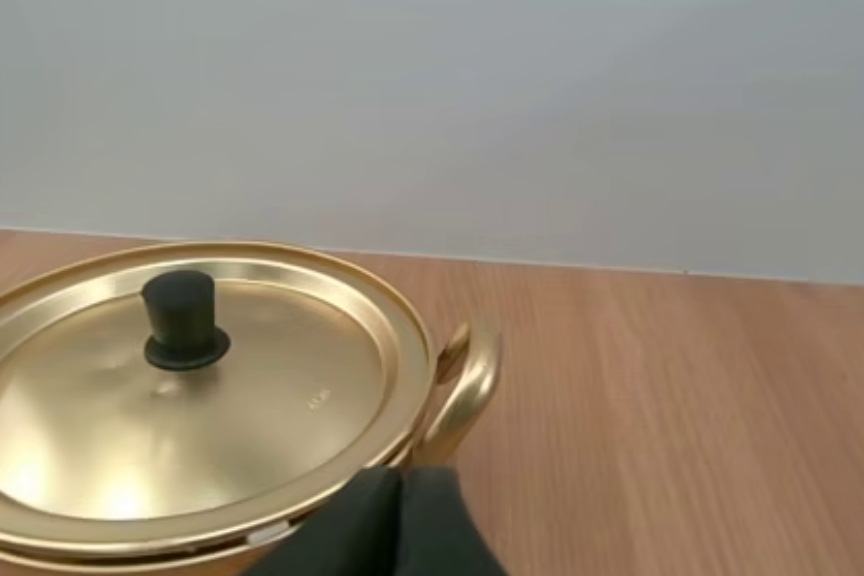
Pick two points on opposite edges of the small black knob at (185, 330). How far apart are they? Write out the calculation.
Actual span ≈ 3.0 cm
Edges: (182, 270), (188, 367)
Apparent span = sqrt((188 - 182)^2 + (367 - 270)^2) = 97 px
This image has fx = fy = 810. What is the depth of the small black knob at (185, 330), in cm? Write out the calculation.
Depth = focal length * actual span / apparent span = 810 * 3.0 / 97 = 25.1 cm
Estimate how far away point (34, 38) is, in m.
0.44
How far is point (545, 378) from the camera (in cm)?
40.0
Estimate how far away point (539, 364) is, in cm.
41.0
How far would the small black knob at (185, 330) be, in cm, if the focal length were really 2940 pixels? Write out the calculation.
Depth = focal length * actual span / apparent span = 2940 * 3.0 / 97 = 90.9 cm
